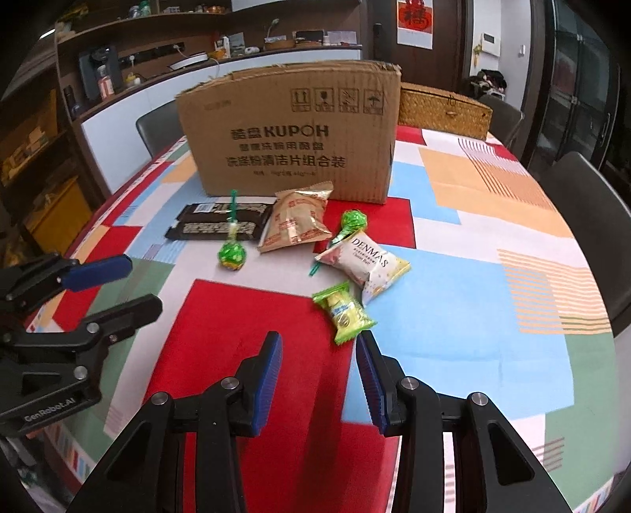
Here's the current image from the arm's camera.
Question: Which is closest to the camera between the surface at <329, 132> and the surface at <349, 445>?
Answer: surface at <349, 445>

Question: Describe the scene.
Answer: A table with a colourful patchwork cloth holds a carton, a woven box, two green lollipops and several small snack packets. Black gripper jaws reach in from the bottom and left edges. Shelves, chairs and a dark door are visible in the background.

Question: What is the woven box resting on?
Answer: The woven box is on the table, behind the carton.

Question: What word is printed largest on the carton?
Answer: KRUPOO

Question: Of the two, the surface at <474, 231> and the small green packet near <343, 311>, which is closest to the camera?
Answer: small green packet near <343, 311>

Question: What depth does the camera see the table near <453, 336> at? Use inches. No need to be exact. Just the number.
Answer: 6

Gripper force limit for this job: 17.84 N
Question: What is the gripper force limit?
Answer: 17.84 N

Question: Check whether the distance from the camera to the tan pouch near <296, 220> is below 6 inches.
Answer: No.

